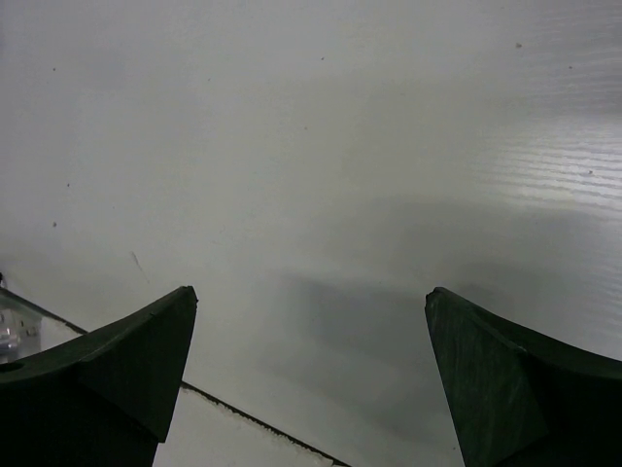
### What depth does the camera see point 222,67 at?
About 10.3 inches.

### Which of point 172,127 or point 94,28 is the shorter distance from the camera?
I'd say point 172,127.

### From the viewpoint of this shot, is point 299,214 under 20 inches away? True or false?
True

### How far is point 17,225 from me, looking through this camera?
It's roughly 17.5 inches from the lens.

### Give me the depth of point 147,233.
Maybe 12.4 inches.

